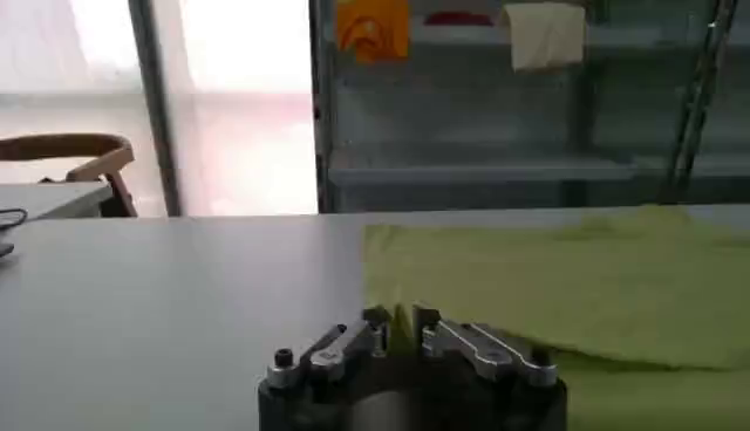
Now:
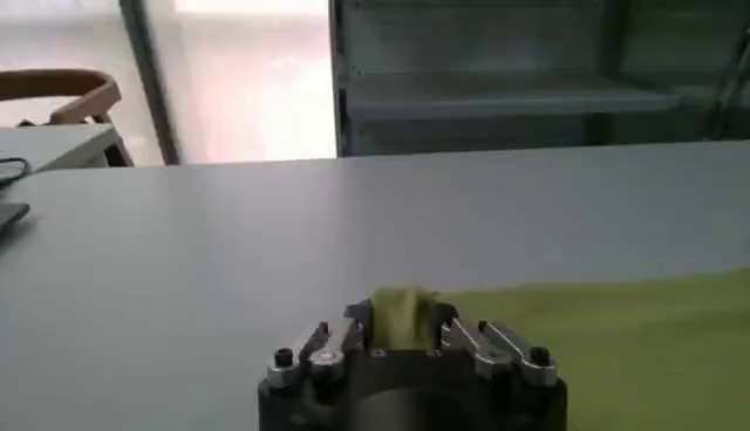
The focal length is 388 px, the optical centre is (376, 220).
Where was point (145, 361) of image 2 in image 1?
[65, 363]
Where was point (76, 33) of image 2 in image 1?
[103, 103]
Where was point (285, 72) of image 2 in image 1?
[283, 138]
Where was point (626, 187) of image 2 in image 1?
[522, 244]
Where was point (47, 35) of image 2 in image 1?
[78, 105]
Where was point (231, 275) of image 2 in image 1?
[157, 304]
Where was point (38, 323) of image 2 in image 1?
out of view
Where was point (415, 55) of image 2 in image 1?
[399, 126]
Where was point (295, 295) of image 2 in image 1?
[202, 320]
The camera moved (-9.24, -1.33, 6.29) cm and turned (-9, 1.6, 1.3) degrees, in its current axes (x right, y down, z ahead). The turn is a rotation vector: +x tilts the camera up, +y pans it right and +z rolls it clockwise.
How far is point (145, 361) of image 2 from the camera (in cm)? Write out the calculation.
Same point in image 1: (65, 363)
Lens distortion: small
Corrected for the turn = (65, 363) rotated by (9, -1.6, -1.3) degrees = (64, 306)
Shift in x = 64 - 145 = -81 px
Pixels from centre = 64 - 376 = -312 px
Depth = (focal length * move right - pixels from centre * move ahead) / shift = (388 * (-9.24) - (-312) * 6.29) / (-81) = (-3585.12 - (-1962.48)) / (-81) = -1622.64 / (-81) = 20.0 cm
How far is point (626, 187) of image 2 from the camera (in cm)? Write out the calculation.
Same point in image 1: (522, 244)
Lens distortion: small
Corrected for the turn = (522, 244) rotated by (9, -1.6, -1.3) degrees = (510, 180)
Shift in x = 510 - 626 = -116 px
Pixels from centre = 510 - 376 = 134 px
Depth = (focal length * move right - pixels from centre * move ahead) / shift = (388 * (-9.24) - 134 * 6.29) / (-116) = (-3585.12 - 842.86) / (-116) = -4427.98 / (-116) = 38.2 cm
